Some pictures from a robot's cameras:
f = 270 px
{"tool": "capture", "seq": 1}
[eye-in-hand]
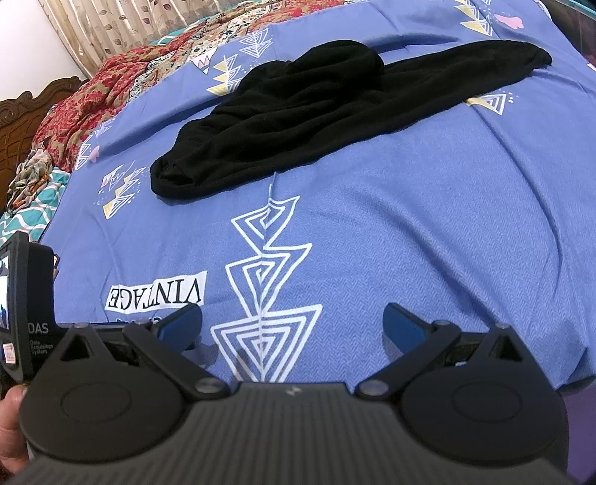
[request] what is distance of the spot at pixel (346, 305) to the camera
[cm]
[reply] It's 18.2cm away.
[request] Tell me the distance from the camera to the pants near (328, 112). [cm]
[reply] Estimated at 33.0cm.
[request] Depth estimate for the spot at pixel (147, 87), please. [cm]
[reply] It's roughly 65.7cm from the lens.
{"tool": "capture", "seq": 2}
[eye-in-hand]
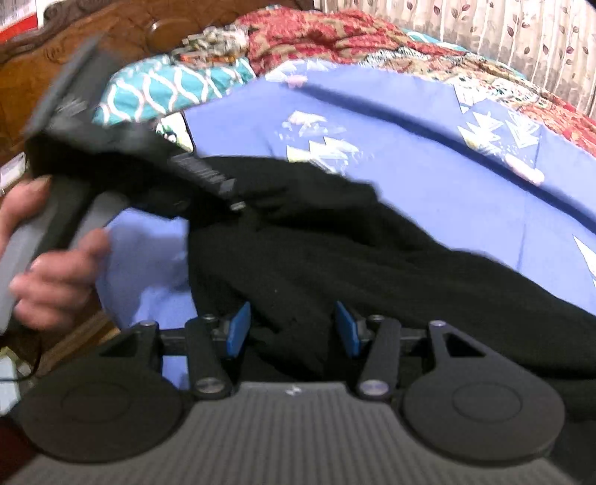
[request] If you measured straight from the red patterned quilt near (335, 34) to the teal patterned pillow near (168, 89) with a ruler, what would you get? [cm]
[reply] The distance is about 56.9cm.
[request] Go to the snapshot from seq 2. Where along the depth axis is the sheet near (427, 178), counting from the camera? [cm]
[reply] I'd estimate 34.9cm.
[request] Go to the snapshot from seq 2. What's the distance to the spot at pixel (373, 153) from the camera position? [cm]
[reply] Its depth is about 39.8cm.
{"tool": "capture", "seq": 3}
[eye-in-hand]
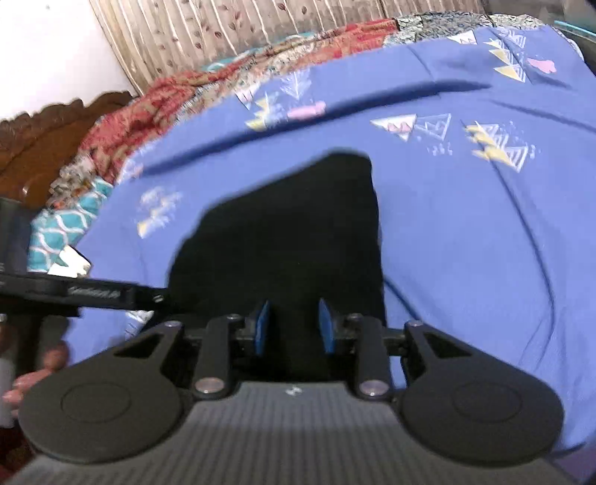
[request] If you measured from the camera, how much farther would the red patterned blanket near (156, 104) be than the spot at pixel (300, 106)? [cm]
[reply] Estimated 37.3cm.
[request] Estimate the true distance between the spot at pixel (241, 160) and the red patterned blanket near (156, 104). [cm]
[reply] Estimated: 68.3cm.
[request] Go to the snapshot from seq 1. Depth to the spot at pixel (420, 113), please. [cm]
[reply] 26.9cm from the camera.
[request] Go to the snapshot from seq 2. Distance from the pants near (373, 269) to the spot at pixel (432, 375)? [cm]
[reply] Just about 12.2cm.
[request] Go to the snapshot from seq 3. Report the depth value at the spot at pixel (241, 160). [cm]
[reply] 55.3cm.
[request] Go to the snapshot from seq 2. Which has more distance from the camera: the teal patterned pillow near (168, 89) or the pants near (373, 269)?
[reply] The teal patterned pillow.
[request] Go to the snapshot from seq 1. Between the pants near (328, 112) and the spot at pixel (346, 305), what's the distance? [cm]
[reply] ~25.6cm
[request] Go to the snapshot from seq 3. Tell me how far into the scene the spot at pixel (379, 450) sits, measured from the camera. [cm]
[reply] Depth: 3.7cm.
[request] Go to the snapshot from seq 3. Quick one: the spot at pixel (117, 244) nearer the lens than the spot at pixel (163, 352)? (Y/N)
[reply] N.
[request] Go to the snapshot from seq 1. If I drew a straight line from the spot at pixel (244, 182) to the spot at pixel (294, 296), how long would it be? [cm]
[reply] Approximately 17.4cm.
